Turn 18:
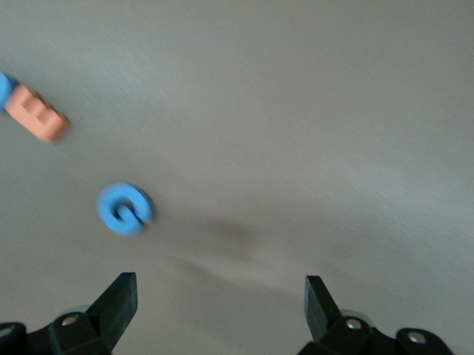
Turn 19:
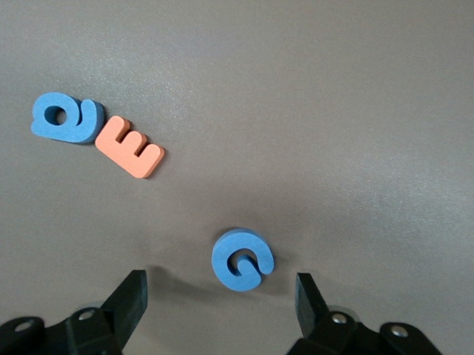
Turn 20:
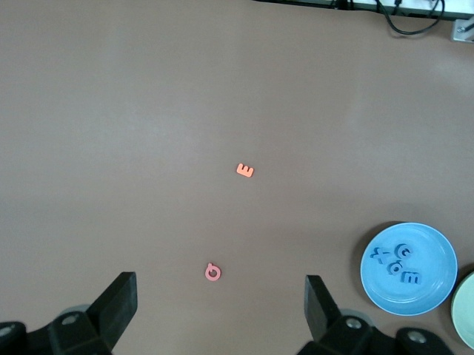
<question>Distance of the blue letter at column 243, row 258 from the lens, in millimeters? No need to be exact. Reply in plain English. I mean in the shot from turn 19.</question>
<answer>The distance from the camera to the blue letter at column 243, row 258 comes out to 153 mm.</answer>
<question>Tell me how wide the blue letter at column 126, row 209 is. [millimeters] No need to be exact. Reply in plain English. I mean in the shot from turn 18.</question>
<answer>Side to side, the width of the blue letter at column 126, row 209 is about 34 mm.</answer>
